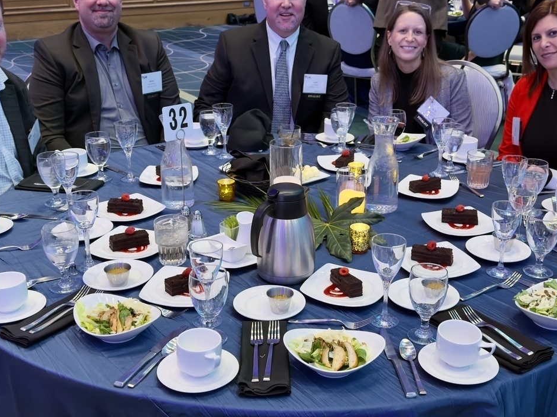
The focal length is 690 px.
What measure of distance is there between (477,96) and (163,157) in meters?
1.95

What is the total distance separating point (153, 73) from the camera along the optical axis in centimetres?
353

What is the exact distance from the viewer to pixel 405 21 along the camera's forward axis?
3.21m

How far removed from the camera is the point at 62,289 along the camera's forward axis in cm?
177

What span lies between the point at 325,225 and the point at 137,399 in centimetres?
83

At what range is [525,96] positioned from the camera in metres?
3.11

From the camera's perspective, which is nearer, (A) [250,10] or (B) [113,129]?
(B) [113,129]

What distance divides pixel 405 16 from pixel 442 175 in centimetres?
106

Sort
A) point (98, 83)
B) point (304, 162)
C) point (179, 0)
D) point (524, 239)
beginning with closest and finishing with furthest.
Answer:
point (524, 239), point (304, 162), point (98, 83), point (179, 0)

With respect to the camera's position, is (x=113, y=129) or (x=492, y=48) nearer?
(x=113, y=129)

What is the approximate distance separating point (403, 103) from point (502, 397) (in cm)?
220

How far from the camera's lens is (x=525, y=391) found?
4.57ft

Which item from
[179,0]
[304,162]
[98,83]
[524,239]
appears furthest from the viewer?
[179,0]

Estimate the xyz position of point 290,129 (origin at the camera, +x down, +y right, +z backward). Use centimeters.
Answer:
(-39, 6, -345)

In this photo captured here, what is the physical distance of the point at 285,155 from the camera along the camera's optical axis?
2.23m

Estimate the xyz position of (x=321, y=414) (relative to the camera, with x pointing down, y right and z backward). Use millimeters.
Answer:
(389, 83, -1306)

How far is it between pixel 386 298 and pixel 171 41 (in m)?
8.62

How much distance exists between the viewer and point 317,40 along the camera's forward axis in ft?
11.9

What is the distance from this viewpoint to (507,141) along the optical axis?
325cm

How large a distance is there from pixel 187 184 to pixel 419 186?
0.78 m

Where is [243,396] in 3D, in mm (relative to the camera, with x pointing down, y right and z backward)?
(365, -67, -1347)

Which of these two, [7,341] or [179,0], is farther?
[179,0]

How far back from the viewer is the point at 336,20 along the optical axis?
18.8 feet
